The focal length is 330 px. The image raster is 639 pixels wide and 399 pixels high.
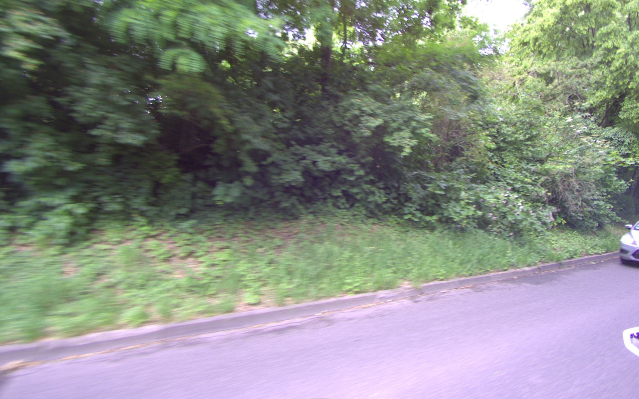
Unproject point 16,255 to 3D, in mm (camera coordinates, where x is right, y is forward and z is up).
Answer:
(-3966, 4256, -670)

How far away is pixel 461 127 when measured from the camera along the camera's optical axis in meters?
11.3

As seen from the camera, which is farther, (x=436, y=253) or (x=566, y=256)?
(x=566, y=256)

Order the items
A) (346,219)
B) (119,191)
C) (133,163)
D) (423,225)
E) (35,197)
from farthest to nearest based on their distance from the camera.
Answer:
(423,225) → (346,219) → (133,163) → (119,191) → (35,197)

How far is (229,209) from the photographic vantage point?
6.51m

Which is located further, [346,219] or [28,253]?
[346,219]

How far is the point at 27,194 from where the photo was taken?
16.3ft

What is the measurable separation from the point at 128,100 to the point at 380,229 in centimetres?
542

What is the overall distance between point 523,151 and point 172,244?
40.2 ft

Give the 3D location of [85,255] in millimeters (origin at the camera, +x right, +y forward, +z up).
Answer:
(-3275, 4546, -715)

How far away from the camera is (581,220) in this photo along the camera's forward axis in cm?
1264

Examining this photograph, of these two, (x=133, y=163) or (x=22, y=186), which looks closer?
(x=22, y=186)

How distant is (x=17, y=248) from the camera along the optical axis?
4.38 meters

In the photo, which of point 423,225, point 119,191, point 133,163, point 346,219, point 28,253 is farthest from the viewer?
point 423,225

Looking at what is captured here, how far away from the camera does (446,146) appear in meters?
11.8

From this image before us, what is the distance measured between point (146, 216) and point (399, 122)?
5.07 meters

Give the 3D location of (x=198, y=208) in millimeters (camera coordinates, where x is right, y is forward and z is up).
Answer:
(-2355, 6249, -127)

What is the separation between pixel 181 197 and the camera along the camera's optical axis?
19.7ft

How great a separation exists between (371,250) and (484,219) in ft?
14.3

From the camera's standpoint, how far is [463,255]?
6.79m

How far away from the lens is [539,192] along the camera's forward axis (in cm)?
989

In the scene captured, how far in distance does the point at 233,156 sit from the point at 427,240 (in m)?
4.62

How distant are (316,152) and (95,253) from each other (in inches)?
159
